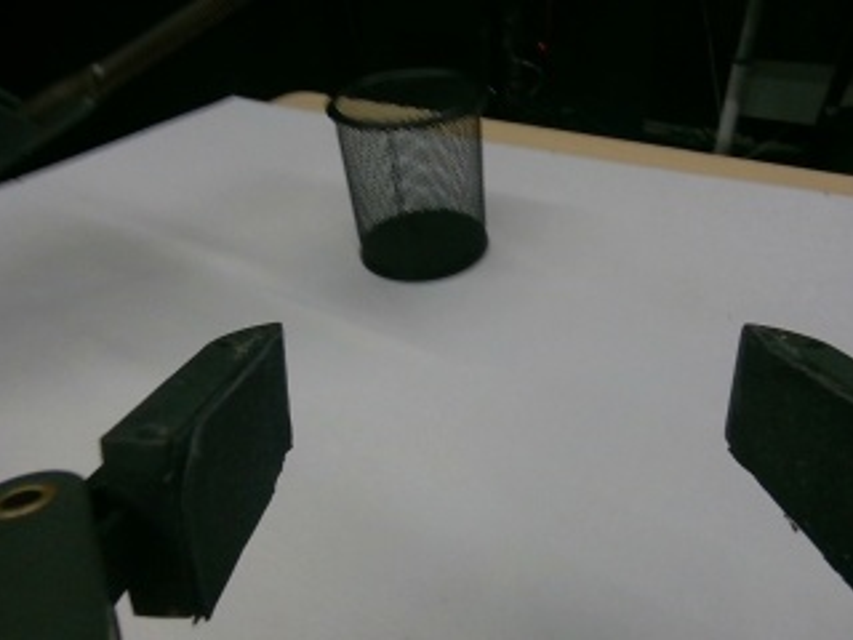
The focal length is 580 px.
Hey, how wide's the cup, in centimeters? Leave out the unit.
7.4
Give the true size of the cup along its longest axis. Give it in centimeters. Leave out the unit.
12.7
Please report the distance between the lens and the cup. Give it in centimeters. Leave out the unit.
28.6
